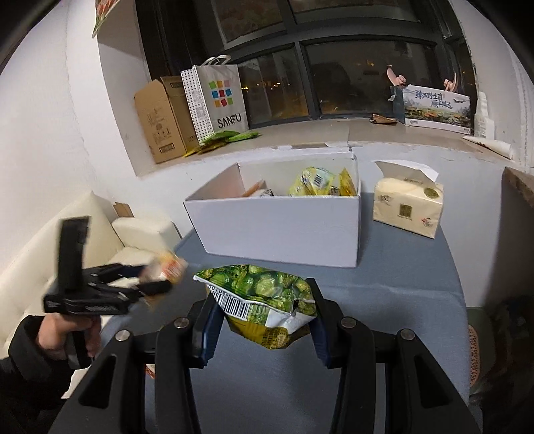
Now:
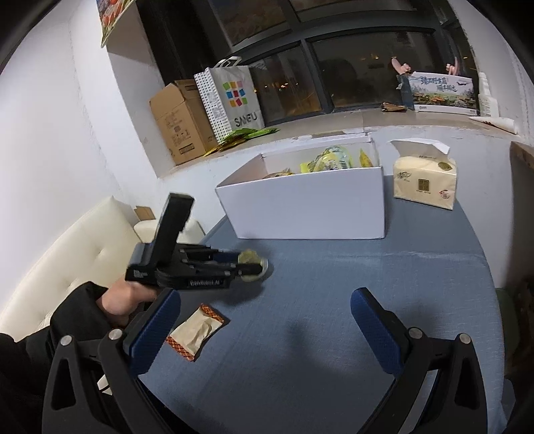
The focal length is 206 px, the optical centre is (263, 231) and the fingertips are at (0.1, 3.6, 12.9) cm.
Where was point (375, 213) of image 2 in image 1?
[348, 242]
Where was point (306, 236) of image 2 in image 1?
[275, 258]
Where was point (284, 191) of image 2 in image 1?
[255, 213]
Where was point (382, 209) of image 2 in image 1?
[355, 238]
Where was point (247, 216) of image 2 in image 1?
[216, 232]
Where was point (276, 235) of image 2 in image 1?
[246, 254]
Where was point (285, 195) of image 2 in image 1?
[257, 216]
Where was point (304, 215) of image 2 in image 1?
[273, 238]
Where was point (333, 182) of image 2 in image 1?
[306, 209]
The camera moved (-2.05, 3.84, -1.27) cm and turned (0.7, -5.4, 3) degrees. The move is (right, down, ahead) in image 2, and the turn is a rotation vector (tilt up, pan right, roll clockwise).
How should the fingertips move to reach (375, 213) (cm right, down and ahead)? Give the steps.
In image 1: (348, 242)
Lens distortion: too large to triangulate
Estimated depth ~ 26.3 cm
Right of the camera ~ 16.2 cm
Down from the camera ~ -2.6 cm
From the fingertips = (right, down, depth) - fingertips = (16.2, -2.6, 26.3) - (0.1, 3.6, 12.9) = (16.1, -6.2, 13.4) cm
Would closing now pinch that exact spot? no
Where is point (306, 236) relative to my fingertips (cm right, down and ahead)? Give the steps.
In image 1: (275, 258)
Lens distortion: small
Corrected for the turn = (275, 258) rotated by (-0.7, 5.4, -3) degrees = (296, 260)
Shift in y = 260 - 236 = 24 px
Pixels from centre = 260 - 231 = 29 px
Depth = (focal length * move down - pixels from centre * move ahead) / shift = (206 * 3.84 - 29 * (-1.27)) / 24 = (791.04 - (-36.83)) / 24 = 827.87 / 24 = 34.5 cm
Right of the camera = (x - centre x) * depth / focal length = (306 - 263) * 34.5 / 206 = 7.2 cm
Down from the camera = (y - centre y) * depth / focal length = (236 - 231) * 34.5 / 206 = 0.8 cm
From the fingertips = (right, down, depth) - fingertips = (7.2, 0.8, 34.5) - (0.1, 3.6, 12.9) = (7.1, -2.8, 21.6) cm
Would closing now pinch that exact spot? no
